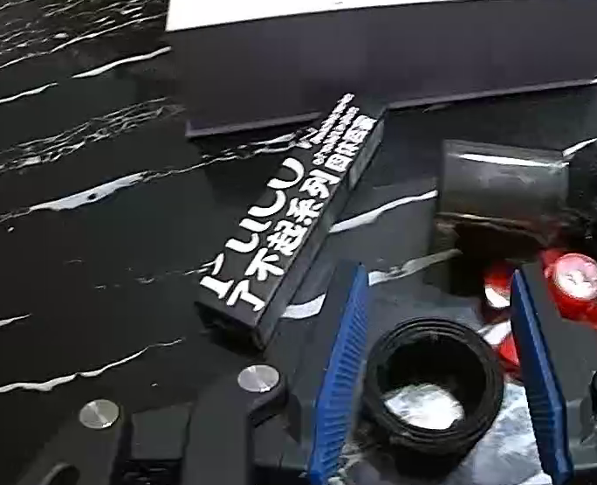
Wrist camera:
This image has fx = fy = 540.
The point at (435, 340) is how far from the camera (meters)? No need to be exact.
That's 0.16 metres.
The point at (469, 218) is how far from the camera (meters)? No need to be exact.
That's 0.17 metres.
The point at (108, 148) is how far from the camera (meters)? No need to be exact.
That's 0.25 metres.
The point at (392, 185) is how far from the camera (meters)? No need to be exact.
That's 0.22 metres.
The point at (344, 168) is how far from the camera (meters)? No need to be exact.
That's 0.21 metres.
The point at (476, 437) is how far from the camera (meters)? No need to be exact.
That's 0.14 metres.
